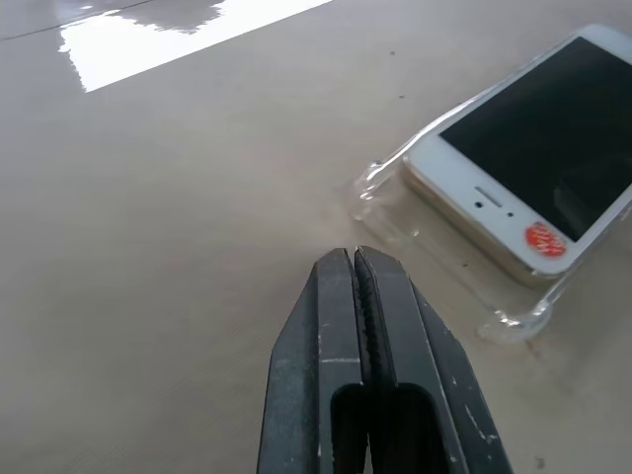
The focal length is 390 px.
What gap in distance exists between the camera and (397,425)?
0.060 metres

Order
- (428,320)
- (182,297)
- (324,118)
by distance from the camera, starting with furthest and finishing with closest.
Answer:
(324,118) > (182,297) > (428,320)

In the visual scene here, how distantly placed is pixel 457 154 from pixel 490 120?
2.0cm

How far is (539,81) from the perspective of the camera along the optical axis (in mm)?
137

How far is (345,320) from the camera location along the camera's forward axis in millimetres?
67

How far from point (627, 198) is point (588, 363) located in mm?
51

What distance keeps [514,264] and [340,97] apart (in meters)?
0.083

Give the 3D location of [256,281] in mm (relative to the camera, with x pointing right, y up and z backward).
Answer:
(-16, -11, -104)

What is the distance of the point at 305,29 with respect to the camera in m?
0.155

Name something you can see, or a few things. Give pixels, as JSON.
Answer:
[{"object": "clear plastic phone case", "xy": [384, 194]}]

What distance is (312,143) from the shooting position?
0.427ft

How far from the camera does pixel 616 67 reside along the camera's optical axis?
0.472ft

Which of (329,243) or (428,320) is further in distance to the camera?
(329,243)

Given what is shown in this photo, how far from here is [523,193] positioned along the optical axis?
0.372ft

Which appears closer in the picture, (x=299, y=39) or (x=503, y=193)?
(x=503, y=193)

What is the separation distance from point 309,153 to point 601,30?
0.131 metres

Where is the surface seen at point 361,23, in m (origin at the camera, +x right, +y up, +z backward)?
(0.019, 0.089, -0.158)

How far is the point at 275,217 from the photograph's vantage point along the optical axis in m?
0.114
